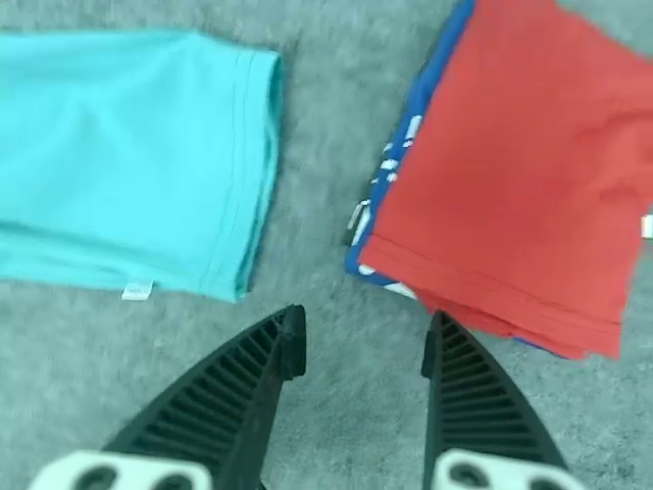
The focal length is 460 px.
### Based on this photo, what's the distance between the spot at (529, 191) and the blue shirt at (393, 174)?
0.072 m

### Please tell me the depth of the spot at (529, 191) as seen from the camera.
0.244 m

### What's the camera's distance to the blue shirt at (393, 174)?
0.252 m

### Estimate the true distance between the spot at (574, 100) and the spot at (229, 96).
0.187 m

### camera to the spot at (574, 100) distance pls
0.245 m

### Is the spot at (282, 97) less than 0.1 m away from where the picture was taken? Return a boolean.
False

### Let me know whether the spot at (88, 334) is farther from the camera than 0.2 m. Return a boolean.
True

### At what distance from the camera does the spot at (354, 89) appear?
0.277 m

